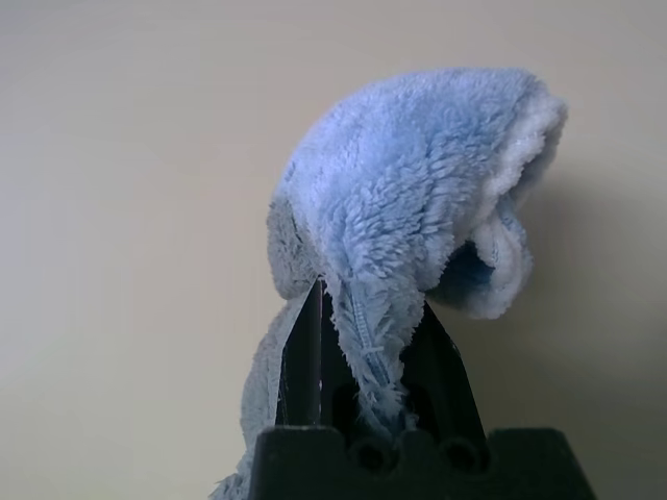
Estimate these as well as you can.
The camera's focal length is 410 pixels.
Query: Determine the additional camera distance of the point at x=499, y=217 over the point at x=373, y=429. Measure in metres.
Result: 0.020 m.
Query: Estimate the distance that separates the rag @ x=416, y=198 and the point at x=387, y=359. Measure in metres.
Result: 0.035 m.
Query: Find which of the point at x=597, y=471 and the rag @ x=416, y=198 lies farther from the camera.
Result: The point at x=597, y=471.
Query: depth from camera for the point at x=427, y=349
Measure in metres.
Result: 0.090 m.
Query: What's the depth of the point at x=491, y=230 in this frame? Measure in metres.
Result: 0.098 m.
